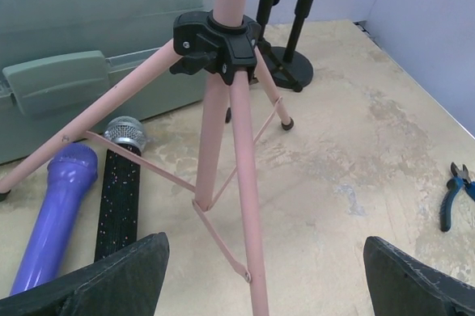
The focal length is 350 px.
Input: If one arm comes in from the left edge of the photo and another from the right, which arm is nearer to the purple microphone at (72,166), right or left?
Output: left
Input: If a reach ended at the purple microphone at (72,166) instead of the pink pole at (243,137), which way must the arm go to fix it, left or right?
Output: right
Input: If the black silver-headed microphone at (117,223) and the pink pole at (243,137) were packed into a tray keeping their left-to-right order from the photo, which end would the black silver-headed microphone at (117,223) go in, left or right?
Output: left
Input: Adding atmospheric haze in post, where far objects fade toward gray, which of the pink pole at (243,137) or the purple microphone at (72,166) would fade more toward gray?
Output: the purple microphone
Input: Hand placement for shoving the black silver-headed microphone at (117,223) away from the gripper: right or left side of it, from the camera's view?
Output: right
